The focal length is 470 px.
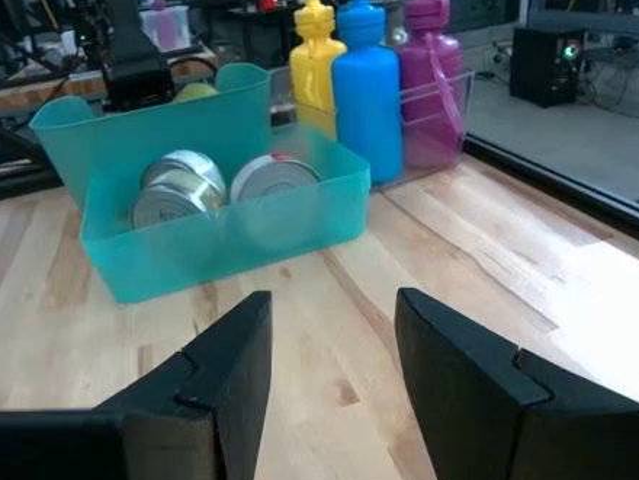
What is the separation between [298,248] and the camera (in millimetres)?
427

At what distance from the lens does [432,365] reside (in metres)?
0.085

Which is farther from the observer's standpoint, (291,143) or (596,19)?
(596,19)

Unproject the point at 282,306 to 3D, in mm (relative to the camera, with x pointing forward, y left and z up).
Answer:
(371, 30, -52)

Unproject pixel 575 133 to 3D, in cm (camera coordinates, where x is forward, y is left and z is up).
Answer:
(282.5, -150.3, 62.8)

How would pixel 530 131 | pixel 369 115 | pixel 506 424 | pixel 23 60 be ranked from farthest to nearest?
pixel 530 131 > pixel 23 60 > pixel 369 115 > pixel 506 424

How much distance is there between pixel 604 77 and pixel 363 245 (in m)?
3.771

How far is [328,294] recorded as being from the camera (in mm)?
378

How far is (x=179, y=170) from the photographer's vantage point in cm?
41.1

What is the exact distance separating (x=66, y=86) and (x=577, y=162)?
2.361m

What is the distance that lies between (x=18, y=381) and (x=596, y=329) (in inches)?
15.77

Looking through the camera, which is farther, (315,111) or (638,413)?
(315,111)

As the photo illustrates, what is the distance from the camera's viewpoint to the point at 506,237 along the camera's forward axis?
42.2cm

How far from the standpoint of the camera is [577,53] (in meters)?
3.196

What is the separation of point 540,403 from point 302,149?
1.696ft

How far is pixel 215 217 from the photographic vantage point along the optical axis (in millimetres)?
376

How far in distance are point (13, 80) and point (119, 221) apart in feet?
4.788

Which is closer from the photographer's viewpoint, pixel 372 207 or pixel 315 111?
pixel 372 207

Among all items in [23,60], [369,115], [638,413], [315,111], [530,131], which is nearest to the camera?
[638,413]

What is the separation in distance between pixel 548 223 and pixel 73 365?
1.358 feet

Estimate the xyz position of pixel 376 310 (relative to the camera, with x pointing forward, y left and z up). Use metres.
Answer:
(0.356, -0.042, -0.052)

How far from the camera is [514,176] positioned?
1.719 ft

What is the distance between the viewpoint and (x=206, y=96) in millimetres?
509
